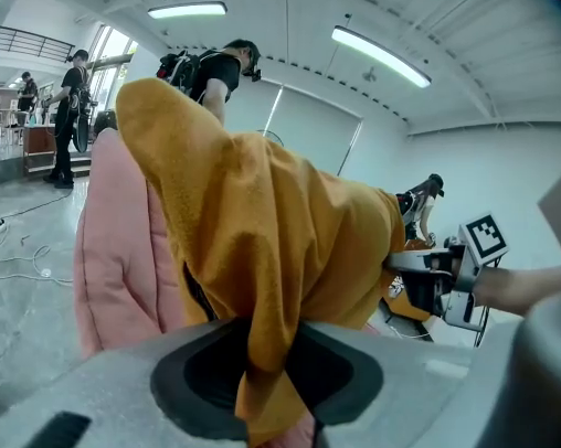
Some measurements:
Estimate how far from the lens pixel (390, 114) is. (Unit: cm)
Maybe 287.1 centimeters.
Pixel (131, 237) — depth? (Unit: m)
Estimated at 0.240 meters.
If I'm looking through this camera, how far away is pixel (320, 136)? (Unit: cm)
The depth is 325.6 centimeters.
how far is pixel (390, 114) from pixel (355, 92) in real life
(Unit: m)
~0.868 meters
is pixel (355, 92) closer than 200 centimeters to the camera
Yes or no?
no
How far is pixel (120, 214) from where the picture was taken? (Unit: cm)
The depth is 22.7 centimeters.
